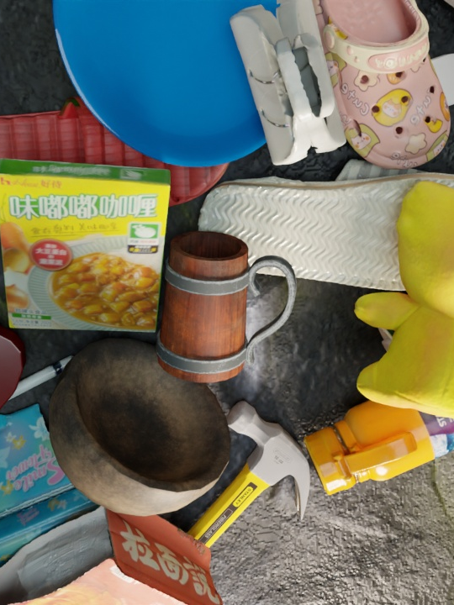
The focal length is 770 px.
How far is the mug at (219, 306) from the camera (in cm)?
66.8
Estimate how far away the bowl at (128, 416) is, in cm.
67.1
